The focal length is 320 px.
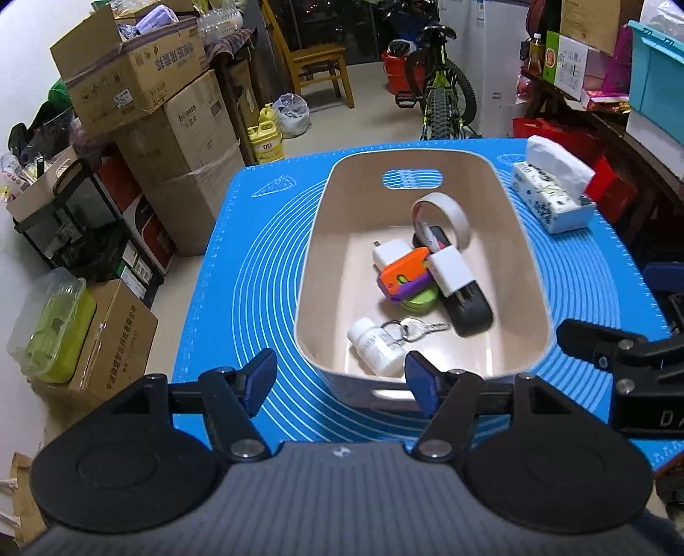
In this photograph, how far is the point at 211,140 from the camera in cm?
101.5

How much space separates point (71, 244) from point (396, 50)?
7.109 feet

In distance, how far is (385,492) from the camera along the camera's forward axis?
0.046 metres

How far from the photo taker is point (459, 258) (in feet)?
1.112

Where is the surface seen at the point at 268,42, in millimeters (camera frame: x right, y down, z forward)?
(-482, -1518, 1600)

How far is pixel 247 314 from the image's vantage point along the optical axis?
1.342 ft

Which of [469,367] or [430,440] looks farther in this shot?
[469,367]

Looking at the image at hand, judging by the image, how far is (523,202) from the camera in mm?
470

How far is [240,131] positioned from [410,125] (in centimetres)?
96.6

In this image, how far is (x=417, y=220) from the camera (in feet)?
1.354

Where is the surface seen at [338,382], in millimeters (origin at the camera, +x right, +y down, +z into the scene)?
(-4, 79, 233)

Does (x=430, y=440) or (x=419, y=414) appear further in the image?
(x=419, y=414)

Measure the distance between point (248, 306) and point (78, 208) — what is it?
99.7cm

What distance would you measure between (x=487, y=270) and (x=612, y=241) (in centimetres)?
26.7

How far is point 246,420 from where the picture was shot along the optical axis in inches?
2.70

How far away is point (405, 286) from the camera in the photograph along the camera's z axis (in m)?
0.350

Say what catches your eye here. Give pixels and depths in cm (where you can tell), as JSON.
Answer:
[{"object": "bin", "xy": [530, 274], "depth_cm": 25.6}, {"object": "counter", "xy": [240, 274], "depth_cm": 45.9}, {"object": "tape roll", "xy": [443, 220]}]

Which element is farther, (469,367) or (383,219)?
(383,219)
